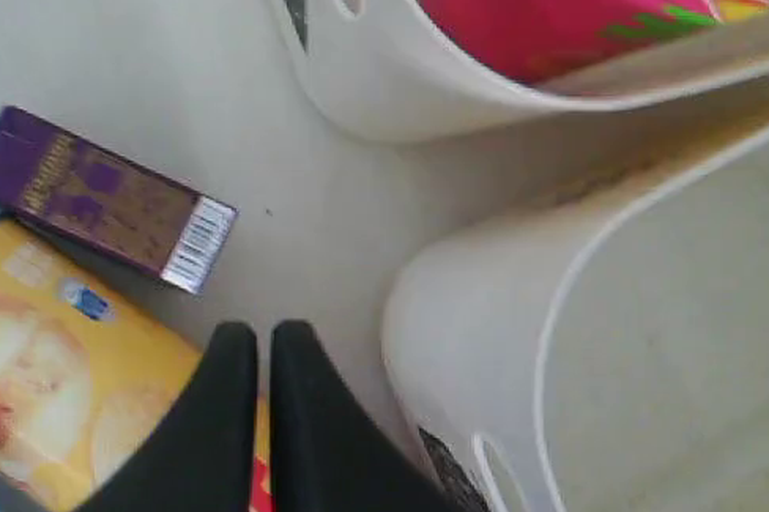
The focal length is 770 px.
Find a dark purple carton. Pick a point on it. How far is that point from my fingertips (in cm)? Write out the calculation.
Where the fingertips would meet: at (273, 376), depth ≈ 12.0 cm
Dark purple carton: at (38, 170), depth ≈ 25.1 cm
Ahead = object depth − fingertip depth = 25.1 − 12.0 = 13.1 cm
Right of the fingertips ≈ -7.6 cm
Down from the fingertips ≈ -3.2 cm
Distance = √(ahead² + right² + down²) = √(13.1² + (-7.6)² + (-3.2)²) = 15.5 cm
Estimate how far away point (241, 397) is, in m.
0.092
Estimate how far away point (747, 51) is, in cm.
19.9
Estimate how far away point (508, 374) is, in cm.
18.8
